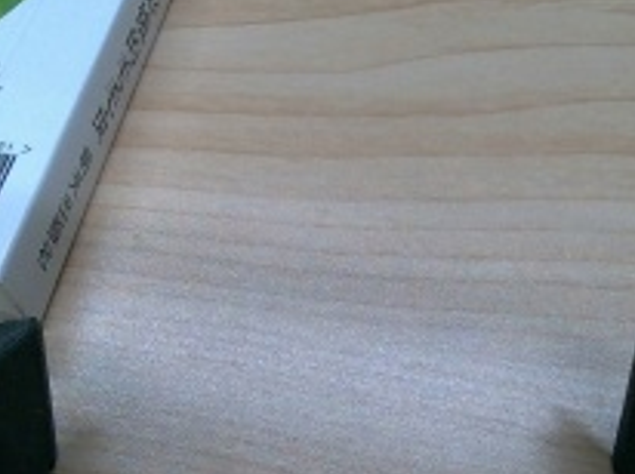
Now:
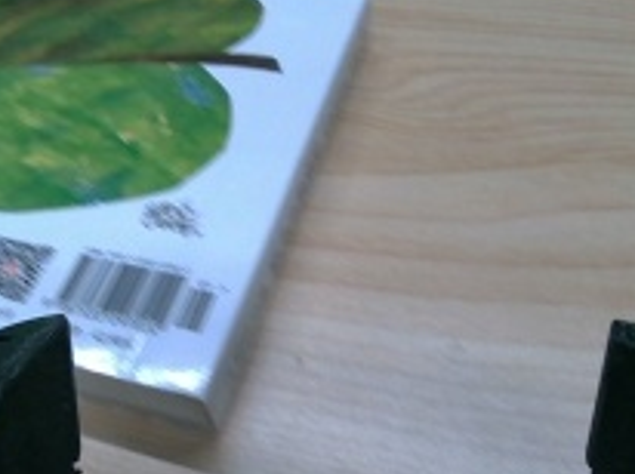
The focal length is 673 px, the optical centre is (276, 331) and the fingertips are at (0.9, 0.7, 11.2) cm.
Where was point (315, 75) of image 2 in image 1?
out of view
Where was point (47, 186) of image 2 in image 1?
out of view
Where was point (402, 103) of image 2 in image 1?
out of view
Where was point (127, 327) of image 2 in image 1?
out of view
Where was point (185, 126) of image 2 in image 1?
out of view
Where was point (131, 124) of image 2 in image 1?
out of view
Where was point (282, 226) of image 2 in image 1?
[106, 76]
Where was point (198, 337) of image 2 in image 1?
out of view
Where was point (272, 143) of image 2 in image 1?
out of view
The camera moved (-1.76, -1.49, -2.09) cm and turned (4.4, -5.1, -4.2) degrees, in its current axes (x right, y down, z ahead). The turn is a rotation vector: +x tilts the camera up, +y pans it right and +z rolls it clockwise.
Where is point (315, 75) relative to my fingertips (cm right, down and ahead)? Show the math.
In image 1: out of view, so can't triangulate
Depth by eye ≈ 16.7 cm
Right of the camera = (x - centre x) * depth / focal length = (315 - 276) * 16.7 / 673 = 1.0 cm
Down from the camera = (y - centre y) * depth / focal length = (75 - 331) * 16.7 / 673 = -6.4 cm
Offset = (right, down, depth) - fingertips = (1.0, -6.4, 16.7) - (0.9, 0.7, 11.2) = (0.1, -7.1, 5.5) cm
Would closing now pinch that exact spot? no
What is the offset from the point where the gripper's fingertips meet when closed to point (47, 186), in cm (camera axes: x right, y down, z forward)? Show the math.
In image 1: out of view, so can't triangulate
Depth by eye ≈ 15.2 cm
Right of the camera = (x - centre x) * depth / focal length = (47 - 276) * 15.2 / 673 = -5.2 cm
Down from the camera = (y - centre y) * depth / focal length = (186 - 331) * 15.2 / 673 = -3.3 cm
Offset = (right, down, depth) - fingertips = (-5.2, -3.3, 15.2) - (0.9, 0.7, 11.2) = (-6.1, -4.0, 4.0) cm
Would closing now pinch that exact spot? no
